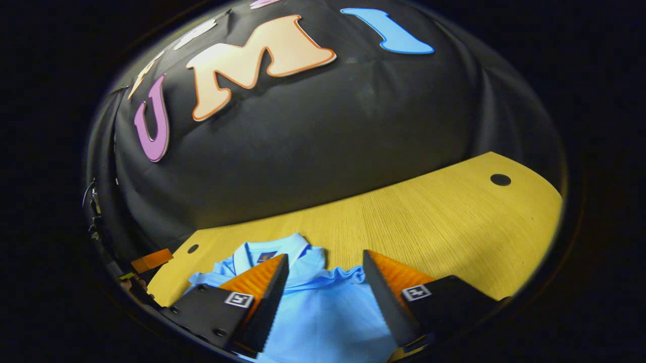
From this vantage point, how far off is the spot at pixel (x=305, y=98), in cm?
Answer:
27.7 cm.
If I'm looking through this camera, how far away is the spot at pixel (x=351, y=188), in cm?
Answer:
37.4 cm.
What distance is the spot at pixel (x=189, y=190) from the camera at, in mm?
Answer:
357 mm.
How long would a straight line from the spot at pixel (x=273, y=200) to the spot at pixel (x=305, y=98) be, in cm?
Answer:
28.0 cm.
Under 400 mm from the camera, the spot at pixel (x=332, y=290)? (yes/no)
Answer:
Yes.
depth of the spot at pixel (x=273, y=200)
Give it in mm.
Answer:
389 mm.
